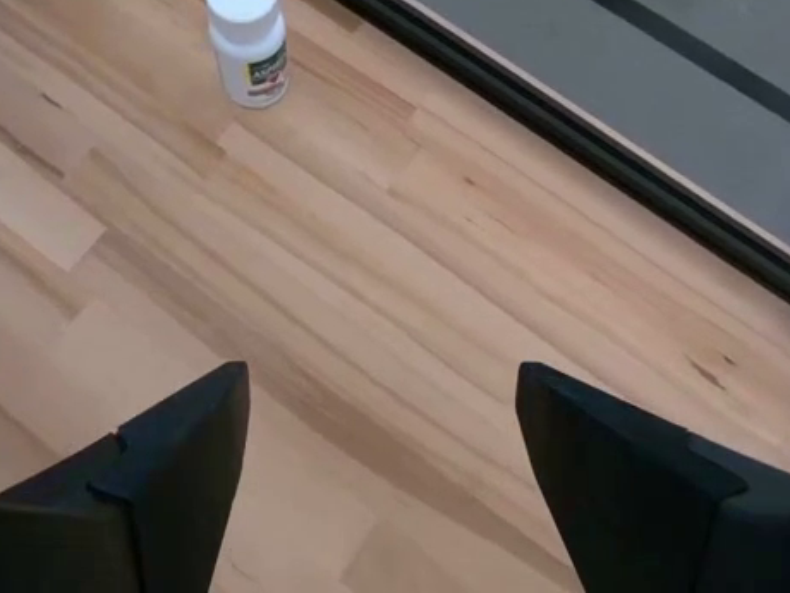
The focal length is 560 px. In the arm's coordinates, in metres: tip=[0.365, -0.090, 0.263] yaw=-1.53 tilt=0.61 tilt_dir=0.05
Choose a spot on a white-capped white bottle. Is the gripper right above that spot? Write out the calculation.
White-capped white bottle: at (232, 18)
Going straight down, the gripper lands at: (356, 419)
Error right in the image ~ -0.077 m
Error up in the image ~ 0.232 m
Image right, in the arm's axes = (cos(yaw), sin(yaw)) = (cos(-1.53), sin(-1.53)) = (0.041, -0.999)
Image up, in the arm's axes = (-sin(yaw), cos(yaw)) = (0.999, 0.041)
Move = error right * image right + error up * image up = -0.077 * (0.041, -0.999) + 0.232 * (0.999, 0.041) = (0.229, 0.086) m
Target = tip + move = (0.365, -0.090) + (0.229, 0.086) = (0.594, -0.004) m
Length of the move = sqrt(0.229**2 + 0.086**2) = 0.245 m
Lined up (within 0.02 m)? 0.245 >= 0.02, so no
